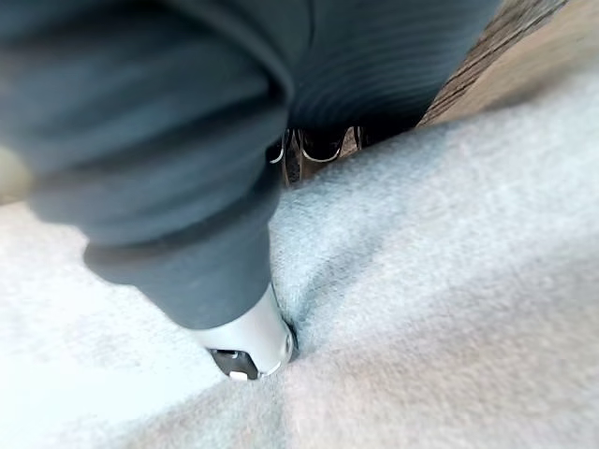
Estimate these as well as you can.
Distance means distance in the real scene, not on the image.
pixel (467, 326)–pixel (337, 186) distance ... 5.2 centimeters
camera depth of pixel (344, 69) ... 7.9 centimeters
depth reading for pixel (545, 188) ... 7.3 centimeters
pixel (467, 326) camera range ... 7.3 centimeters
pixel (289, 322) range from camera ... 9.3 centimeters
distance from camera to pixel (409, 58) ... 6.9 centimeters
